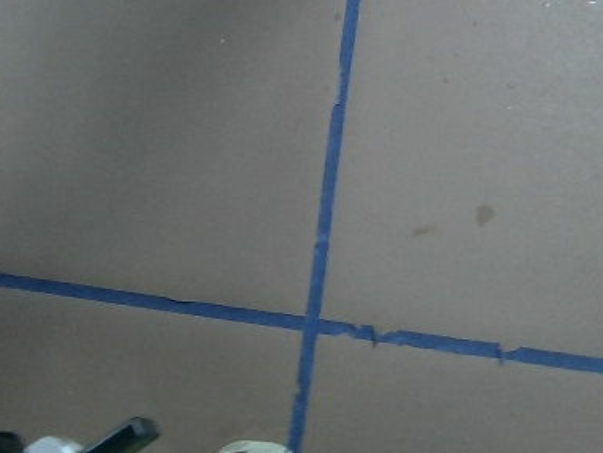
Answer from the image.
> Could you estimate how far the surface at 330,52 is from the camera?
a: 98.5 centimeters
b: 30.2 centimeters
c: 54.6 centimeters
c
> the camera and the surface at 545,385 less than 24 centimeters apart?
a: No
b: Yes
a
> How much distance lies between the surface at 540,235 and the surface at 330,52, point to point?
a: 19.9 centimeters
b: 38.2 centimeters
a
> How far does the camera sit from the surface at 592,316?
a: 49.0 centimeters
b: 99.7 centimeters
a
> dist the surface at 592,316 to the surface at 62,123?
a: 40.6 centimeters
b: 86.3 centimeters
a
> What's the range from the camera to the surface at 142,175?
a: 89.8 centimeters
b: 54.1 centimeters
b
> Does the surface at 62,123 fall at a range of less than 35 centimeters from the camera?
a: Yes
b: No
b
